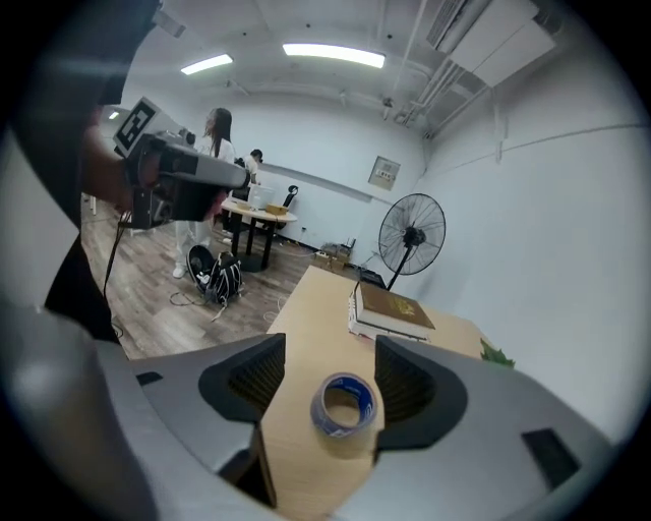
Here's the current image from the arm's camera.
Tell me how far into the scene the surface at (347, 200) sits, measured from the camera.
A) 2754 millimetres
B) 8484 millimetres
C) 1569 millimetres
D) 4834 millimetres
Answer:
A
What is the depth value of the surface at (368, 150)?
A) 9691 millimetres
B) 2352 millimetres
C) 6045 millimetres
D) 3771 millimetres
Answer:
B
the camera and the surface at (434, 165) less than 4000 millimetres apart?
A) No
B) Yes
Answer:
B
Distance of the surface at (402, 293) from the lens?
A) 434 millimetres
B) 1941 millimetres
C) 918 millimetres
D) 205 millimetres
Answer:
B
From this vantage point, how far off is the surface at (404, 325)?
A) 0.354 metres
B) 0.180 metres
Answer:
A
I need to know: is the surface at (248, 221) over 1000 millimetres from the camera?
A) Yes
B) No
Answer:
A
